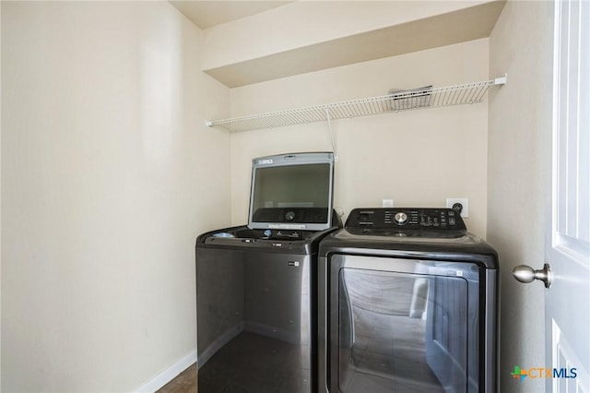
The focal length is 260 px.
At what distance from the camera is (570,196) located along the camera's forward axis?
58 centimetres

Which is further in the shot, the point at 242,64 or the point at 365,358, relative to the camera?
the point at 242,64

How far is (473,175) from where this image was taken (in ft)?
5.37

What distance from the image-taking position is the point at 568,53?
0.59 m

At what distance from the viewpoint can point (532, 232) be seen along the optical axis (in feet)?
3.21

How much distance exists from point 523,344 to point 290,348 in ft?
3.22

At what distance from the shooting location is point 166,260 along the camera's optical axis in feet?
5.50

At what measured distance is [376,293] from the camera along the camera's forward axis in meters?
1.14

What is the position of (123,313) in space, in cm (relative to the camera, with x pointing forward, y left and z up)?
(142, 94, -64)

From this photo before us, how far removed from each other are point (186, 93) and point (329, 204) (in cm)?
128

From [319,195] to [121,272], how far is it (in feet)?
4.06

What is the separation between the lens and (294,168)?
6.03ft

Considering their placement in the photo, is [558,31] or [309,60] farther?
[309,60]

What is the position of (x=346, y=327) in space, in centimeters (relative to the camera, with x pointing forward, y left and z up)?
(119, -23, -60)

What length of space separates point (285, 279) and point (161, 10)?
1.84 metres

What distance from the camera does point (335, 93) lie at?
1962 mm

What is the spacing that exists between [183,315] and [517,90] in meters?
2.27

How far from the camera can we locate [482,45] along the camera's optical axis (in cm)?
161

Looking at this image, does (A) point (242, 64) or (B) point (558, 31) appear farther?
(A) point (242, 64)

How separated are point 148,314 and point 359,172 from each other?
1.64 metres

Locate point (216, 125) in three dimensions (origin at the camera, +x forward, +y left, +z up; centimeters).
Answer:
(210, 64, 58)

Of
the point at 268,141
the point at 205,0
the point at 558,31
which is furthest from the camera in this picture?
the point at 268,141

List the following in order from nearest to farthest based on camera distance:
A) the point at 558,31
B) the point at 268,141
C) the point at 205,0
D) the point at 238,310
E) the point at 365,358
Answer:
the point at 558,31 → the point at 365,358 → the point at 238,310 → the point at 205,0 → the point at 268,141
